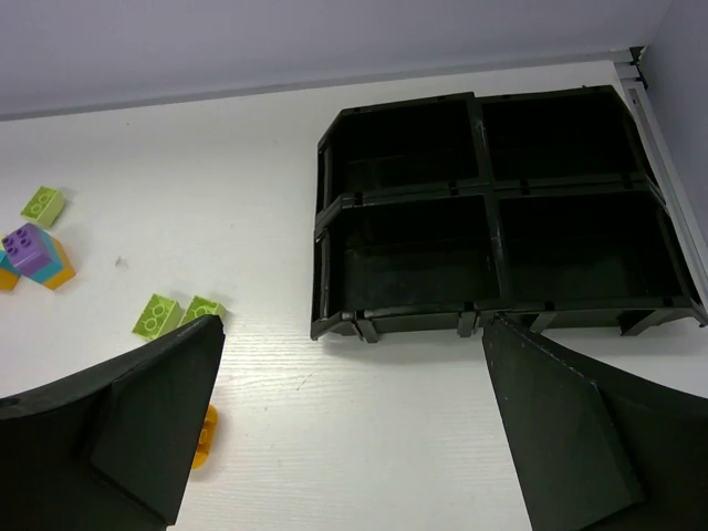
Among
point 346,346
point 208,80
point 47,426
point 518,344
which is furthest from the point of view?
point 208,80

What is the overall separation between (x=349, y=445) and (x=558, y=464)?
12.71 inches

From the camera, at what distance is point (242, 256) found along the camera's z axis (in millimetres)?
494

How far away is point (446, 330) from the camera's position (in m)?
0.424

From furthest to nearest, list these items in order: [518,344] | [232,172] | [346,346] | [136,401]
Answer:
[232,172]
[346,346]
[518,344]
[136,401]

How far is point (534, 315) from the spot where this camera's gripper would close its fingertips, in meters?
0.243

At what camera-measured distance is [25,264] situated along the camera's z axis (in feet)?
1.537

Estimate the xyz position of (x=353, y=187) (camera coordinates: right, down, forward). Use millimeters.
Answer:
(4, -89, 513)

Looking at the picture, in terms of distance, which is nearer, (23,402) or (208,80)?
(23,402)

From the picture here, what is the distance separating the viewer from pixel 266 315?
0.458 metres

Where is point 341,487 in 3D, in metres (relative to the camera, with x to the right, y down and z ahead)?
(-0.008, 0.194, 0.376)

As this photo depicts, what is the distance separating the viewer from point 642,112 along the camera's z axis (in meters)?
0.530

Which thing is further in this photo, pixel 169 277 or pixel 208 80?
pixel 208 80

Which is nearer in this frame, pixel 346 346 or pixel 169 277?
pixel 346 346

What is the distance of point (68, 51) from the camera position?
0.596m

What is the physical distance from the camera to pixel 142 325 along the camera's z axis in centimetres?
45.1

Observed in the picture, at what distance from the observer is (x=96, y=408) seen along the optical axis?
7.9 centimetres

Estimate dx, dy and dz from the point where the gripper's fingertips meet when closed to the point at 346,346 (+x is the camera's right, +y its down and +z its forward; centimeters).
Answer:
(-0.3, 6.1, 28.2)

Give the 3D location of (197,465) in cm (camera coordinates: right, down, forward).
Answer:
(-14.0, 18.5, 39.7)

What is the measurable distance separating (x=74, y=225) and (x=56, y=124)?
0.202m

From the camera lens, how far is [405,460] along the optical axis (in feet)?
1.241

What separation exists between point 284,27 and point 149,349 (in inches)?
22.08

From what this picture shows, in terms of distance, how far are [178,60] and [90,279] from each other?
12.88 inches

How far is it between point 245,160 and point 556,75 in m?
0.413

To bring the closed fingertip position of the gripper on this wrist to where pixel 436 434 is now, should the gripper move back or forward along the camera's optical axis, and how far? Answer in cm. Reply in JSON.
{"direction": "forward", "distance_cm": 23.5}

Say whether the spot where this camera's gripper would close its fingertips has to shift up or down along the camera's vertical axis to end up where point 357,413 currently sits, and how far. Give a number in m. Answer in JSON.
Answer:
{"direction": "down", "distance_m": 0.117}

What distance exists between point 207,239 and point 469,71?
1.336 feet
